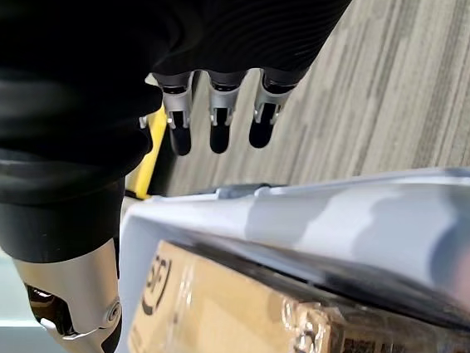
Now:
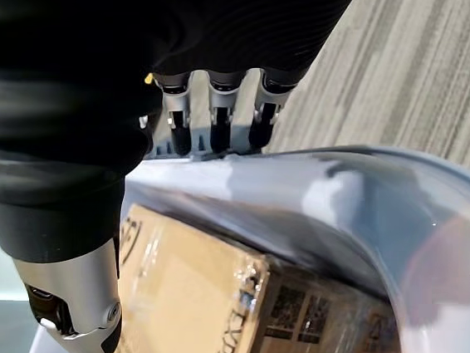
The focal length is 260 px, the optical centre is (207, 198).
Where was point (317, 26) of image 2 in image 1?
on the gripper
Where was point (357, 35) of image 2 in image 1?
[380, 24]
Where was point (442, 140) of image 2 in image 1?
out of view
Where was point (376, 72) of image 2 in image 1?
[407, 58]
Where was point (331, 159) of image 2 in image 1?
moved
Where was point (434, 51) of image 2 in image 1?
out of view
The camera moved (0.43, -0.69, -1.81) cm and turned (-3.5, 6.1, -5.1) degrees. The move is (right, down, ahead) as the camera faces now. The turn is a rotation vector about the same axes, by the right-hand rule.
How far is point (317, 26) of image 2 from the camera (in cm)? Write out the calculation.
Match in image 1: it moves with the camera, so can't triangulate
Estimated depth ≈ 7.4 cm
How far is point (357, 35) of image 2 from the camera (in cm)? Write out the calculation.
Match in image 1: (380, 24)
Lens distortion: small
With the camera's turn undone = (380, 24) rotated by (3.5, -6.1, 5.1) degrees = (363, 27)
Disparity in y = 27 − 35 = -8 px, too small to triangulate
Estimated depth ≈ 58.6 cm
